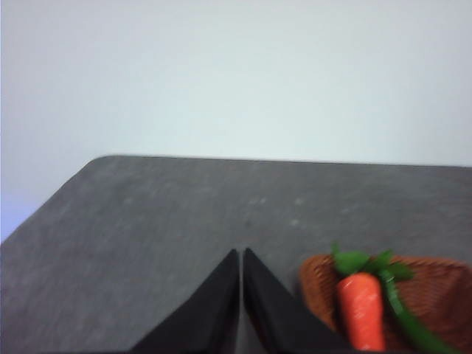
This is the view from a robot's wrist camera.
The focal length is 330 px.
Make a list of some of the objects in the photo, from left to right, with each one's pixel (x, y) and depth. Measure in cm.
green vegetable: [346, 263]; 36.0 cm
orange toy carrot: [359, 294]; 32.2 cm
green vegetable: [419, 335]; 31.9 cm
brown basket: [439, 292]; 37.5 cm

